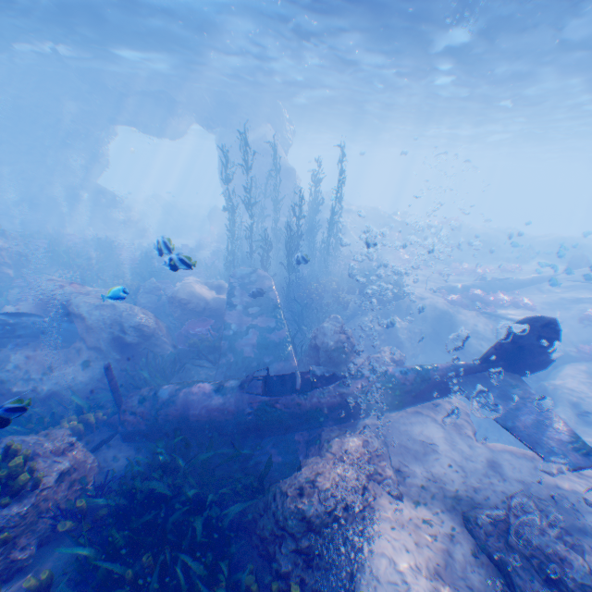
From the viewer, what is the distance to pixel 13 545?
15.1ft

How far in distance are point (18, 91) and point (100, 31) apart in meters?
12.1

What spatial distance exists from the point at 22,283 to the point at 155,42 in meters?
14.0

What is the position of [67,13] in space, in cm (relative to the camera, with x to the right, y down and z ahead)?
(-1025, -1270, 1330)

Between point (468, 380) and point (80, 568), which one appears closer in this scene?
point (80, 568)

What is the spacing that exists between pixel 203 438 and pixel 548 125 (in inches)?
1541

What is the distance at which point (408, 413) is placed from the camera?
7.61 m

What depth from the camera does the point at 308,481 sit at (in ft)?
16.6

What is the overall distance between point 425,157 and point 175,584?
71.0m

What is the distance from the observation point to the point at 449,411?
7703mm

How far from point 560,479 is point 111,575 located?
26.6 ft

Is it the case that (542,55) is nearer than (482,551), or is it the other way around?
(482,551)

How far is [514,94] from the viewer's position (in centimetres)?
2044

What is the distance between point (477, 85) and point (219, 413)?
2446cm

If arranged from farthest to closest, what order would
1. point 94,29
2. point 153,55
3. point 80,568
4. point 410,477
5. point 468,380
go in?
point 153,55, point 94,29, point 468,380, point 410,477, point 80,568

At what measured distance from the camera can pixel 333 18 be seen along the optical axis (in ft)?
40.8

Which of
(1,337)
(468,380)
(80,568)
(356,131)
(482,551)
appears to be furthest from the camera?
(356,131)

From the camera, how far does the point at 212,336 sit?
11.5 metres

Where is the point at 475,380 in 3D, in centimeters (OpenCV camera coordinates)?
(423, 199, 696)

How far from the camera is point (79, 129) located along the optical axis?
2219 centimetres

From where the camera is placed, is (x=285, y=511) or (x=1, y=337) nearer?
(x=285, y=511)

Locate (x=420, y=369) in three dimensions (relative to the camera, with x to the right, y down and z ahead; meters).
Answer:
(3.00, 1.77, 7.13)

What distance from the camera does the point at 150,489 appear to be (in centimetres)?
579
